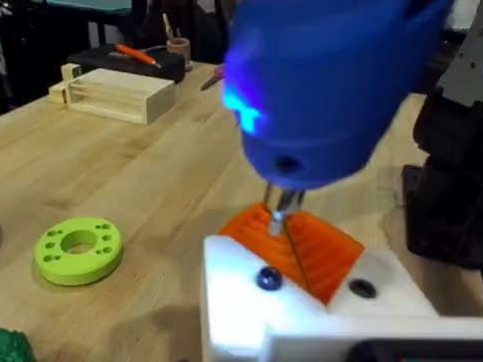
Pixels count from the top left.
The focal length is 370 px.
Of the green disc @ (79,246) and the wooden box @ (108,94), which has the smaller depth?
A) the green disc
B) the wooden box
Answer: A)
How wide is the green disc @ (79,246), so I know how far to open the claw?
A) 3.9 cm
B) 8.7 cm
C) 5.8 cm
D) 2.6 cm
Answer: B)
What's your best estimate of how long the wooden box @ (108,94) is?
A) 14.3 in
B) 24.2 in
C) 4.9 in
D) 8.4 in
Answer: D)
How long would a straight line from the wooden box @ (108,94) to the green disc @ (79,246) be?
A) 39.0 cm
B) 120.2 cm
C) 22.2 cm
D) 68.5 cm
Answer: A)
